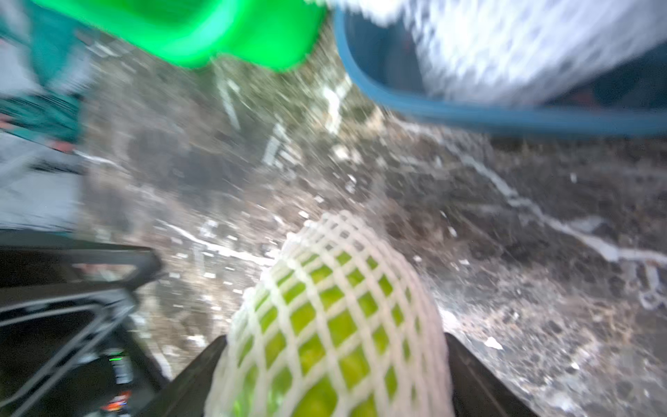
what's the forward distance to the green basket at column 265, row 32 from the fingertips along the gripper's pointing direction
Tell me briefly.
122 mm in the pointing direction.
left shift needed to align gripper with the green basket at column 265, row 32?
Yes
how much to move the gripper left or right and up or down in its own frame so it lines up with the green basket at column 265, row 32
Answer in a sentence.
The gripper should go 44 mm to the left and 119 mm up.
